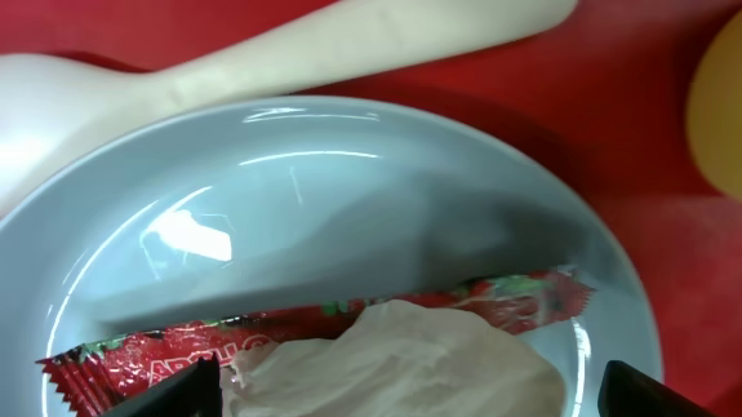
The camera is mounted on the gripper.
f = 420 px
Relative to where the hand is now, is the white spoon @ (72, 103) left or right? Left.
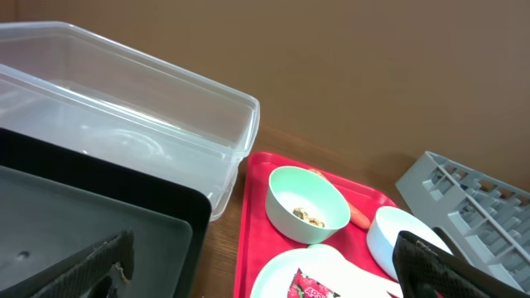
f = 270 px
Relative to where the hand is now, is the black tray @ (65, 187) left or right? Left.
